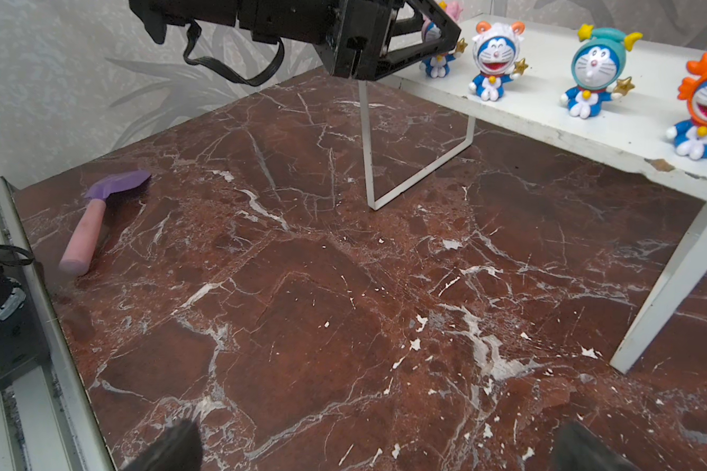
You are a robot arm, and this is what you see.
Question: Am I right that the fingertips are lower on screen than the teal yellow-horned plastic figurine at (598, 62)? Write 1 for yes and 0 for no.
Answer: 1.

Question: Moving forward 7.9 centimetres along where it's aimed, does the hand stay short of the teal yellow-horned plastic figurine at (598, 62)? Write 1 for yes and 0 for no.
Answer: 1

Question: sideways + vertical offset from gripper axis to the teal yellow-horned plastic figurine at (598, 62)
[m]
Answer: Go 0.139 metres to the right and 0.077 metres up.

